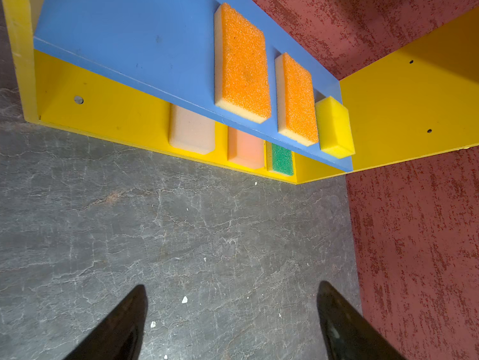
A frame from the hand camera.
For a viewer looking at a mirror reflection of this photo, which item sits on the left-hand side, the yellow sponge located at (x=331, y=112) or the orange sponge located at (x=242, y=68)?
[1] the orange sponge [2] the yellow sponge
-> 2
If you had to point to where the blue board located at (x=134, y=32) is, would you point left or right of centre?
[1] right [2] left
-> 2
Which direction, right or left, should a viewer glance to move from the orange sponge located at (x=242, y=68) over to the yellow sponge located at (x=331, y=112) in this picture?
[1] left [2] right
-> 2
